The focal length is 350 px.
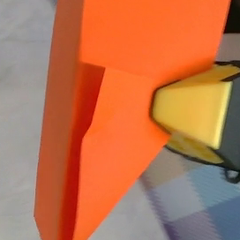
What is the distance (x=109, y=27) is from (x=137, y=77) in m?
0.026

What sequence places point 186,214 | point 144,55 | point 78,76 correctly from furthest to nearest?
point 186,214 → point 144,55 → point 78,76

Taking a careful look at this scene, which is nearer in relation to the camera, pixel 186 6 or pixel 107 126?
pixel 107 126

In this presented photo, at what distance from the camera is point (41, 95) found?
1.960ft

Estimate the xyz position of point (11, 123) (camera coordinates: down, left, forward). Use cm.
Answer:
(0.5, 15.9, 49.8)

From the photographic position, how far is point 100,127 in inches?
5.88

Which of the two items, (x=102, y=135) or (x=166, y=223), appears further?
(x=166, y=223)

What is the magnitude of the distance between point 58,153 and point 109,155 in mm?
23

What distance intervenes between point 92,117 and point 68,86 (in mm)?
18

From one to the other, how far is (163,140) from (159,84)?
30mm

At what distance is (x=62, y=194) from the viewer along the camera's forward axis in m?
0.146

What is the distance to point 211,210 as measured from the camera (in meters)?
0.758

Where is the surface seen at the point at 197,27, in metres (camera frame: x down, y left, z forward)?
(-0.047, -0.039, 0.185)

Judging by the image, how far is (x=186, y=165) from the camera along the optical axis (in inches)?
30.56

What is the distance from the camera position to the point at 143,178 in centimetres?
82.2

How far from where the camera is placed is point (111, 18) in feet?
0.491

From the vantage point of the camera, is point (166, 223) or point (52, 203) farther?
point (166, 223)

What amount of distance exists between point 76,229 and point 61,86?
0.065 m

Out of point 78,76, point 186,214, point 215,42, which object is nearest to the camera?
point 78,76

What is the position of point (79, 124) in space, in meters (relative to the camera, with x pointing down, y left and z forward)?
(0.002, 0.017, 0.145)

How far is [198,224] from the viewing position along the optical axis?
0.771 metres

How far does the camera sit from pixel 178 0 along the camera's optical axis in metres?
0.172
